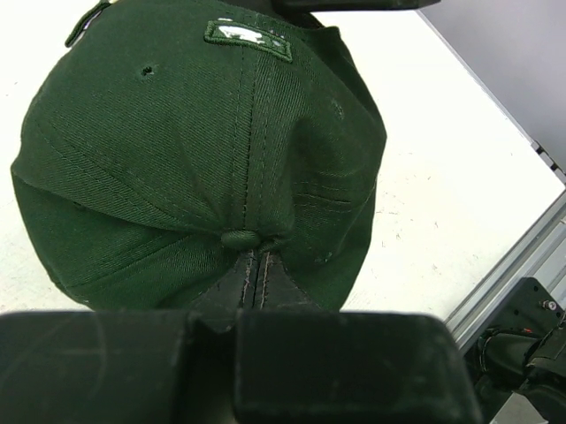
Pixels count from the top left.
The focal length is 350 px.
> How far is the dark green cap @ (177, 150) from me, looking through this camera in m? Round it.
0.13 m
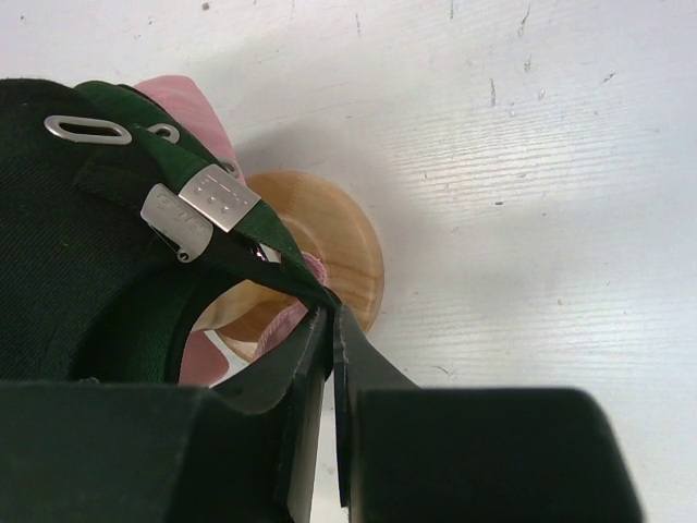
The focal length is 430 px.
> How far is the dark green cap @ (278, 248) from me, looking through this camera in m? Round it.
0.15 m
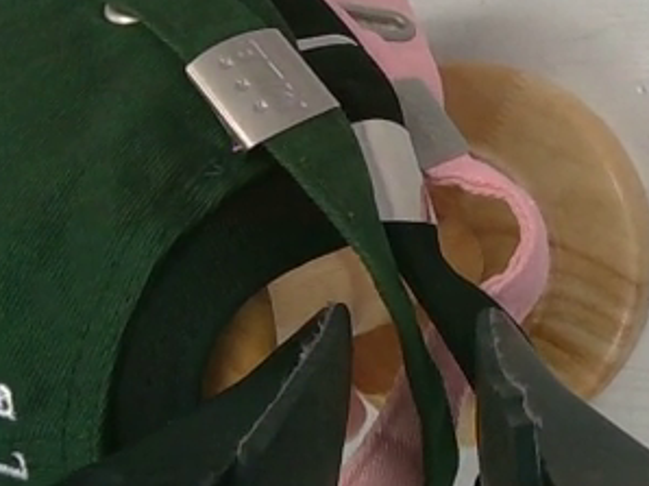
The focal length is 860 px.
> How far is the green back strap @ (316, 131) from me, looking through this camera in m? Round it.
0.14 m
